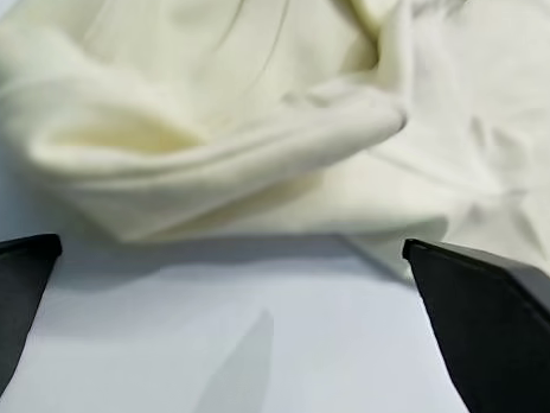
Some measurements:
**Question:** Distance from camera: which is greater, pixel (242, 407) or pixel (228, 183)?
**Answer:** Looks like pixel (242, 407).

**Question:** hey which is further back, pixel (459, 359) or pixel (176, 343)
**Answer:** It's pixel (176, 343).

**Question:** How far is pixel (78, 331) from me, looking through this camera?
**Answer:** Close to 93 millimetres.

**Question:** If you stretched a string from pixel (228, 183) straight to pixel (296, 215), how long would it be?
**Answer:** About 32 millimetres.

